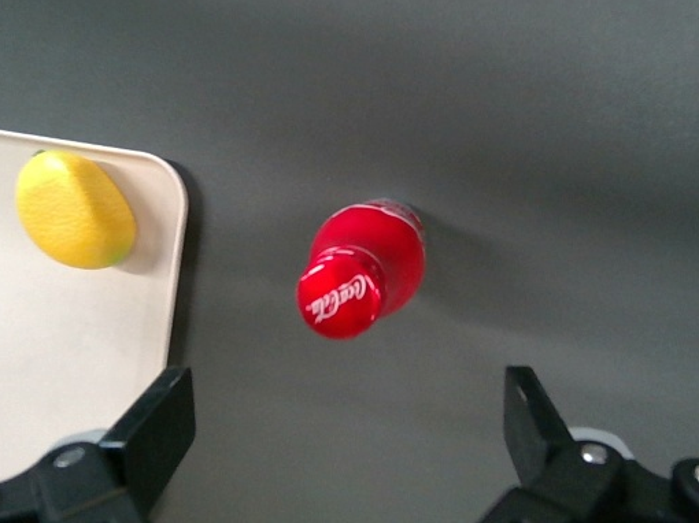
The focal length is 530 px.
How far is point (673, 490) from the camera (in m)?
0.090
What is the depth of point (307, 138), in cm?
34.9
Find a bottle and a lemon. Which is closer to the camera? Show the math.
Bottle: pixel (365, 269), depth ≈ 16.6 cm
Lemon: pixel (73, 211), depth ≈ 31.3 cm
Depths: 16.6 < 31.3
Closer: bottle
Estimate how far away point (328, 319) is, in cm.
16.4
